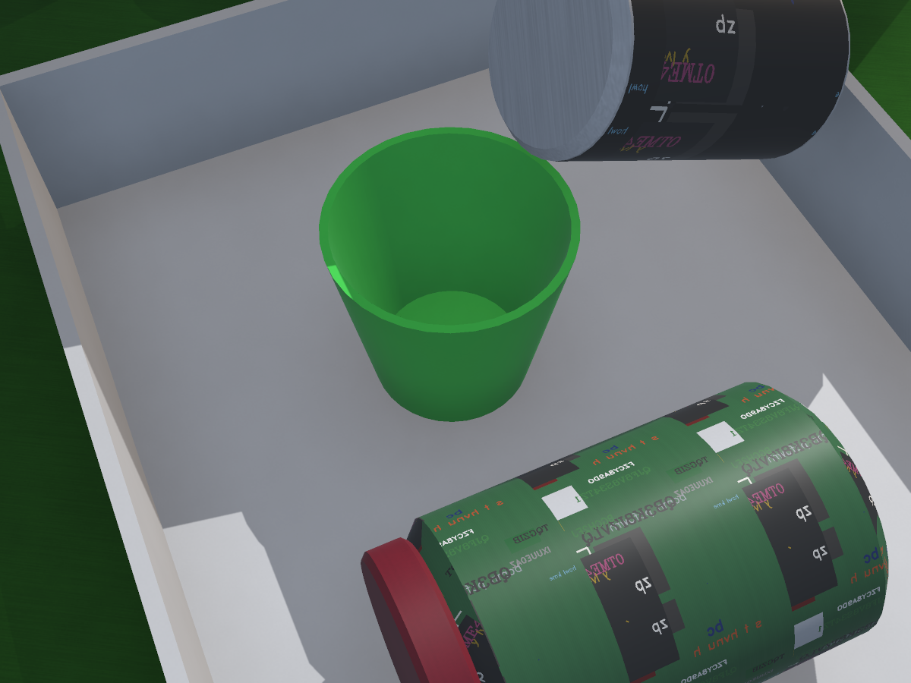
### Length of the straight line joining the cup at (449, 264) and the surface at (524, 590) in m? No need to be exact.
0.17

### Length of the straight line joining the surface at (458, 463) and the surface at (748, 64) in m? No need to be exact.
0.17

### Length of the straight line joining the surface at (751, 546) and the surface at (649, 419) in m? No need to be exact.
0.12

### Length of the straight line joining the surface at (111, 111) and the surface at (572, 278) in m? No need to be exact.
0.20

